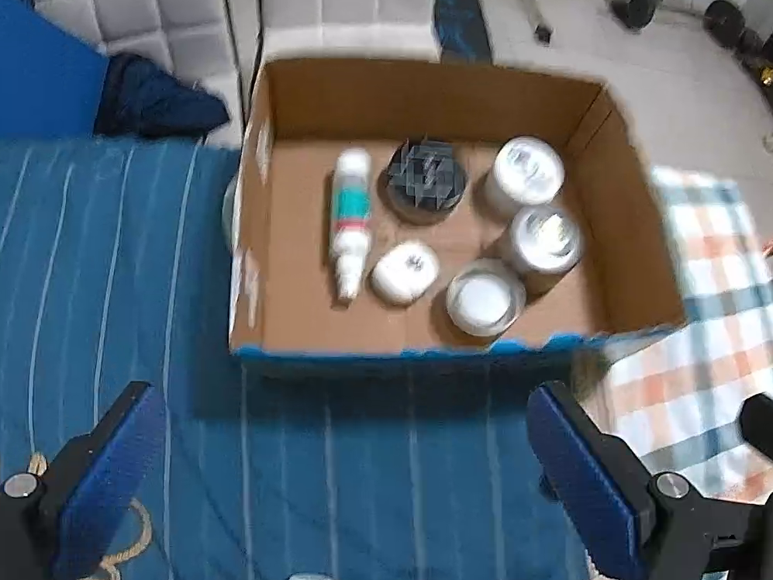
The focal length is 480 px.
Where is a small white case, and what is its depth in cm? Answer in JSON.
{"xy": [403, 272], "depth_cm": 39.7}
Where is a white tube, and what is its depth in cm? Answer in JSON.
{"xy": [350, 220], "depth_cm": 40.3}
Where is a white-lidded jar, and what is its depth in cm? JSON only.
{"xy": [527, 171], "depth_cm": 42.3}
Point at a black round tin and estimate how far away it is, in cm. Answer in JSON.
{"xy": [424, 181], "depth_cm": 43.0}
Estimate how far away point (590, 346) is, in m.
0.298
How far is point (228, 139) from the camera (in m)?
0.896
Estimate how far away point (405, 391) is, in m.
0.375
